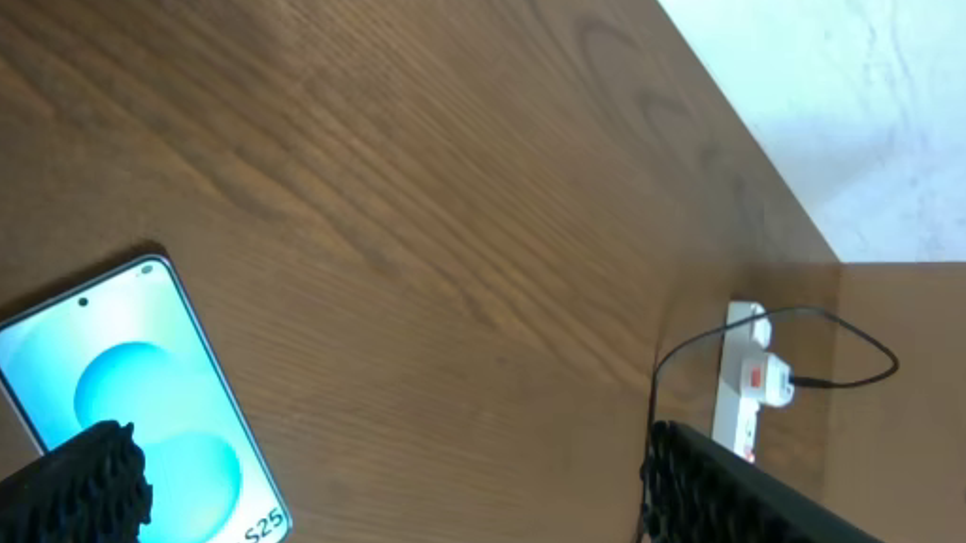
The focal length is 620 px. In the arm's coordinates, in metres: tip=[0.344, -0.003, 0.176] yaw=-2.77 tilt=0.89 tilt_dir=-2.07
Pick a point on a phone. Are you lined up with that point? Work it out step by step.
Phone: at (108, 393)
Going straight down, the gripper lands at: (70, 353)
Gap right in the picture ≈ 0.014 m
Gap up in the picture ≈ -0.015 m
Picture right, in the arm's axes = (cos(yaw), sin(yaw)) = (cos(-2.77), sin(-2.77)) = (-0.932, -0.363)
Picture up, in the arm's axes = (-sin(yaw), cos(yaw)) = (0.363, -0.932)
Move = gap right × picture right + gap up × picture up = 0.014 × (-0.932, -0.363) + (-0.015) × (0.363, -0.932) = (-0.018, 0.009) m
Target = tip + move = (0.344, -0.003) + (-0.018, 0.009) = (0.326, 0.006) m
Length of the move = √((-0.018)² + 0.009²) = 0.02012 m
Lined up (within 0.02 m)? 0.02012 ≥ 0.02, so no
